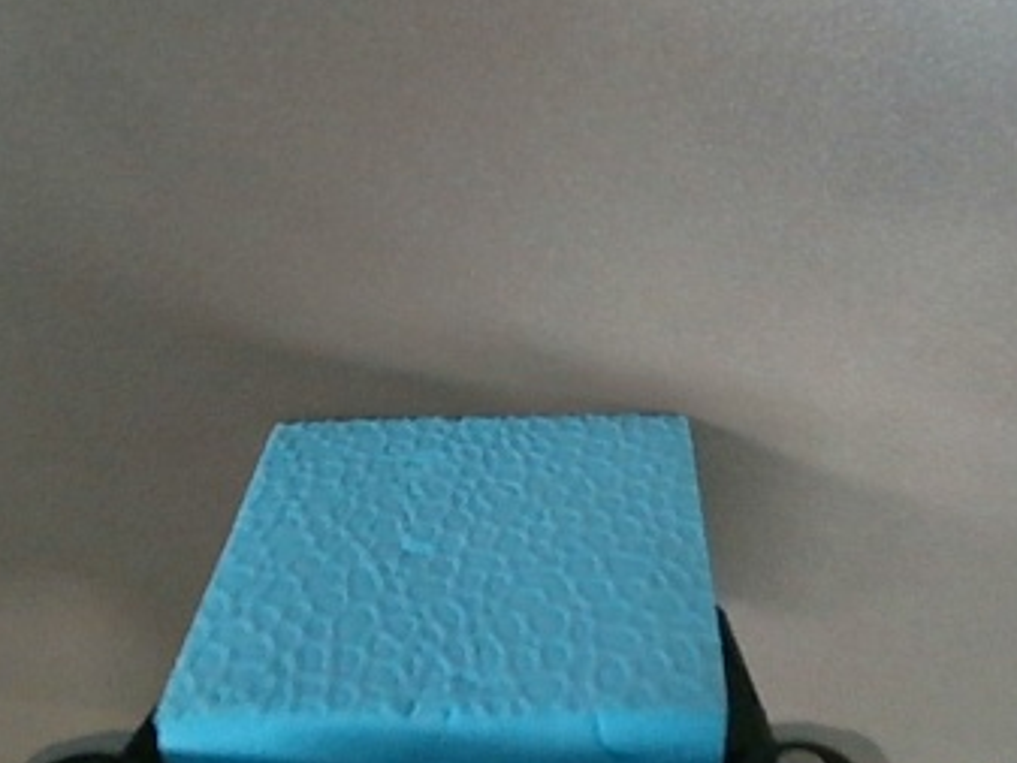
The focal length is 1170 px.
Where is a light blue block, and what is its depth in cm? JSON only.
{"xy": [439, 719], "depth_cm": 11.5}
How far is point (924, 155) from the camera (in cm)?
15.2
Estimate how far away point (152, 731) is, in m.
0.123
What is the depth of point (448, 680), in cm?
11.9
